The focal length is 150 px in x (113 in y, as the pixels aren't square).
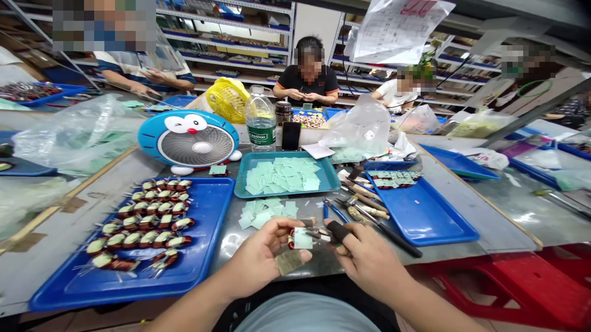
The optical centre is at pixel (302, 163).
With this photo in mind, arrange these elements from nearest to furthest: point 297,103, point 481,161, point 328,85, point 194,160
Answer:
point 194,160 < point 481,161 < point 328,85 < point 297,103

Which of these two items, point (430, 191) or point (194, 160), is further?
point (430, 191)

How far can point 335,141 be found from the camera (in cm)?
52.5

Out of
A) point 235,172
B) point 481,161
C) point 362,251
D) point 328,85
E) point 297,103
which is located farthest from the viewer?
point 297,103

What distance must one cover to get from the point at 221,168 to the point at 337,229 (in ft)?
1.40

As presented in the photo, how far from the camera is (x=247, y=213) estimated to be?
0.41 meters

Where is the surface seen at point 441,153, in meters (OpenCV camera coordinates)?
(0.779, -0.077, 0.822)

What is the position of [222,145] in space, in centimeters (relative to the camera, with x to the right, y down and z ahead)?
(-25.8, -7.9, 46.9)

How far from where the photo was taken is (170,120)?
0.35 meters

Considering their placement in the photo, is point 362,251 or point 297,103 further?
point 297,103

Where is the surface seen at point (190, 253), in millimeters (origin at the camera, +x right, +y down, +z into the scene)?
(-257, 270, 333)

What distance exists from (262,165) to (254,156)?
74 mm

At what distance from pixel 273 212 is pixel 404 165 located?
60.9 centimetres

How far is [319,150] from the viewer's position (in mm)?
607

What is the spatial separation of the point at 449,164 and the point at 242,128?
111.7cm

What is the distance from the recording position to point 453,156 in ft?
2.70

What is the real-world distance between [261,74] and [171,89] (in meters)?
1.27

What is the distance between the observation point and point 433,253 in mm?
403

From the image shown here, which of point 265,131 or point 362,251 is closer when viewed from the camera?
point 362,251

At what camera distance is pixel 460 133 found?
0.82 meters

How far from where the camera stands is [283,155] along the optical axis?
61.6 cm

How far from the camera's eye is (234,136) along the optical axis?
48.6 centimetres

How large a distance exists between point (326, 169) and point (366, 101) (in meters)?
0.34
